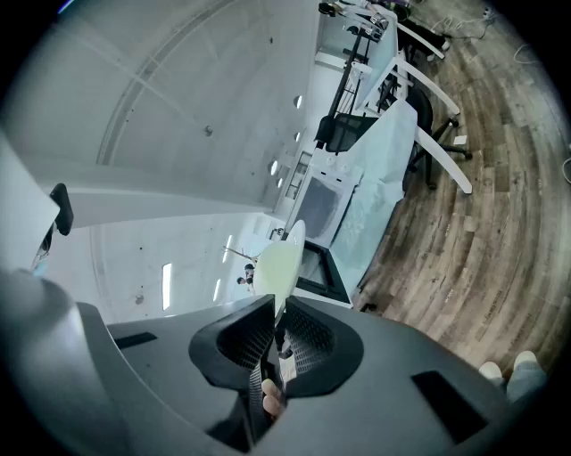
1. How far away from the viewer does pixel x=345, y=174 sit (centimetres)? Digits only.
56
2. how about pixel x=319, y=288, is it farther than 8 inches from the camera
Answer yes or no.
yes
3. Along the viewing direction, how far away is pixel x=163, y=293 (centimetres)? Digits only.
227
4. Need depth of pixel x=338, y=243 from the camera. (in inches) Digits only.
24
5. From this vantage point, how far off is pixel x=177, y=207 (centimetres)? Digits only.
131
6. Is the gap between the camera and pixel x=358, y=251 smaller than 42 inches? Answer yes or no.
yes
